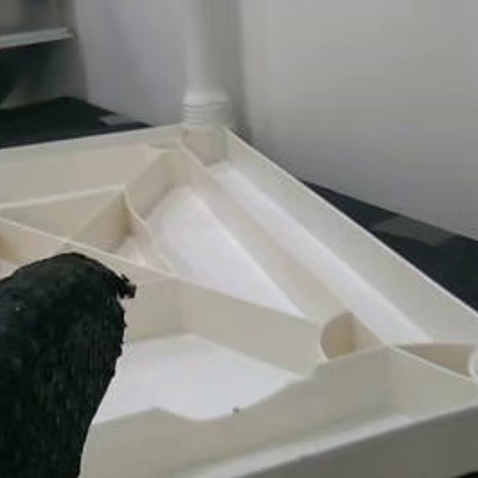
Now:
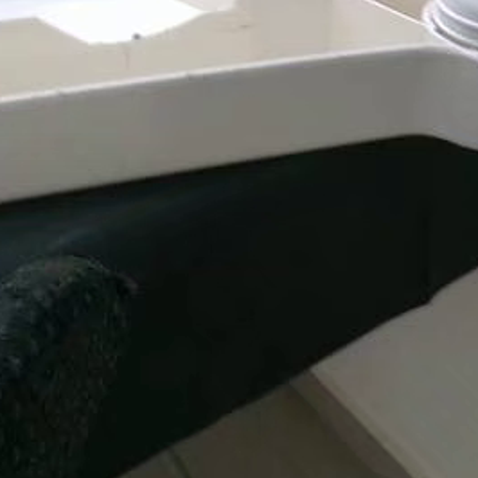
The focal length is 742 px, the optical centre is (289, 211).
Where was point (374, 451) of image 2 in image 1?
out of view
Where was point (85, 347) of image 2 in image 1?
on the gripper
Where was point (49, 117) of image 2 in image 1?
out of view
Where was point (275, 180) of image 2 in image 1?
out of view
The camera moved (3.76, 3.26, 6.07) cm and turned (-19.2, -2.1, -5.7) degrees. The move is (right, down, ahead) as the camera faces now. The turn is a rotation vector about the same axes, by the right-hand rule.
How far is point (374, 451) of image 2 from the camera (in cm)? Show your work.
Match in image 1: out of view, so can't triangulate
Depth ≈ 84.9 cm
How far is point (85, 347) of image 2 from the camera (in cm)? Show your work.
Match in image 1: it moves with the camera, so can't triangulate
Depth ≈ 8.7 cm
